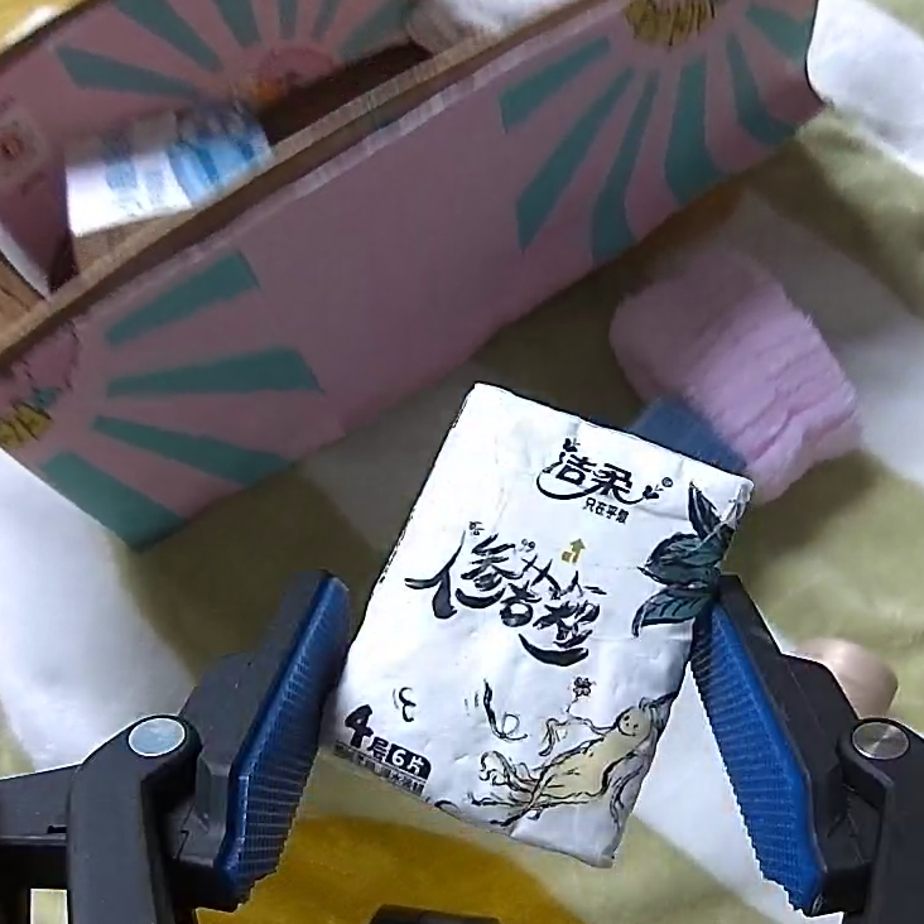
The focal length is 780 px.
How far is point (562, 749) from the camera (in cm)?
9.7
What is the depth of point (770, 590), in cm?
22.6
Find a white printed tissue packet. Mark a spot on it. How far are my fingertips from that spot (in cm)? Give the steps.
Where the fingertips would meet: at (521, 596), depth ≈ 13.1 cm
White printed tissue packet: at (540, 633), depth ≈ 10.4 cm
Forward = object depth - fingertip depth = 10.4 - 13.1 = -2.7 cm
Right of the fingertips ≈ 0.3 cm
Down from the fingertips ≈ -0.2 cm
Total distance = sqrt(forward^2 + right^2 + down^2) = sqrt((-2.7)^2 + 0.3^2 + (-0.2)^2) = 2.7 cm
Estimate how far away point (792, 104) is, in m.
0.281
